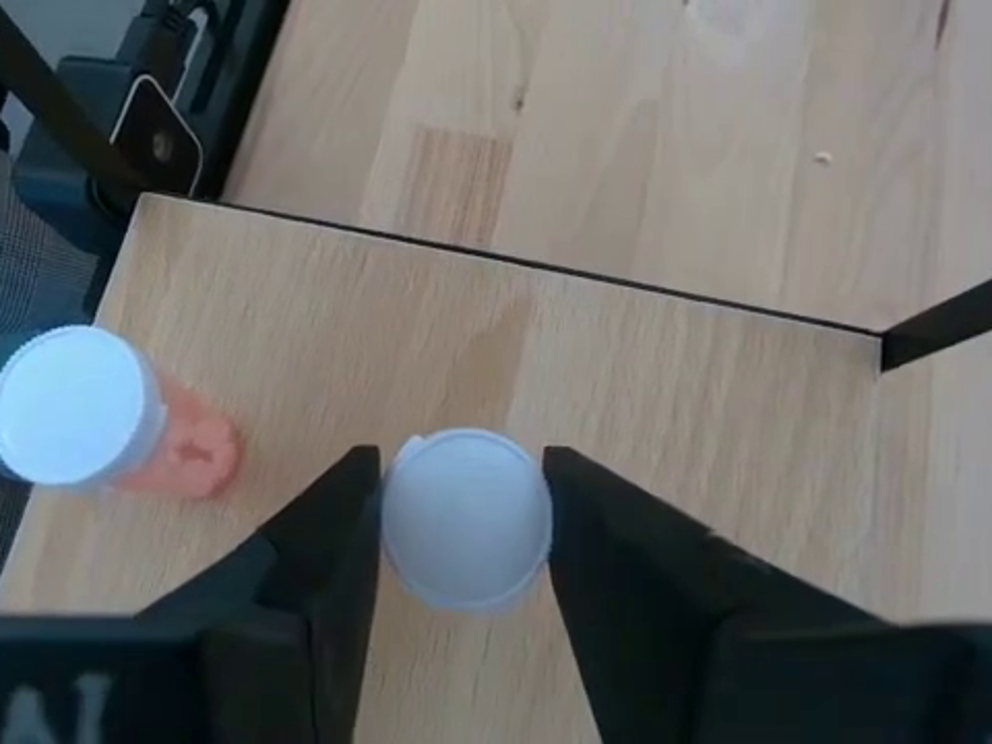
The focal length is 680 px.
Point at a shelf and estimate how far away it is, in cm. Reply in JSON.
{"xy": [652, 393], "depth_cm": 16.4}
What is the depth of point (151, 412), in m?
0.110
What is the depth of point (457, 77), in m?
0.242
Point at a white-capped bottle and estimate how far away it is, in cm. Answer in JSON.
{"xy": [463, 519], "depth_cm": 10.0}
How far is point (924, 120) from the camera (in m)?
0.226
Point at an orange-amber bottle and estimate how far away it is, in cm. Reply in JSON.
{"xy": [83, 416], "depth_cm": 10.6}
